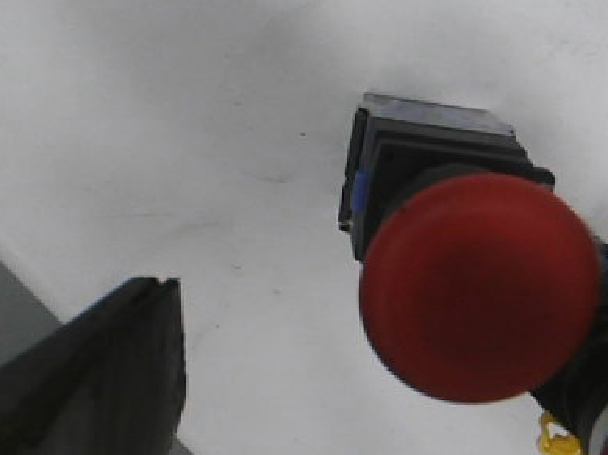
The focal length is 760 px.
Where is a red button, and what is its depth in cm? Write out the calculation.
Position in the image: (480, 280)
Edge pixels: (394, 372), (563, 203)
Apparent span = sqrt((563 - 394)^2 + (372 - 203)^2) = 239 px
True span ≈ 3.8 cm
Distance from the camera = focal length * true span / apparent span = 760 * 3.8 / 239 = 12.1 cm
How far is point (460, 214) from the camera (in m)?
0.117
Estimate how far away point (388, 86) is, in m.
0.187
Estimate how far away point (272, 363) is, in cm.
20.2
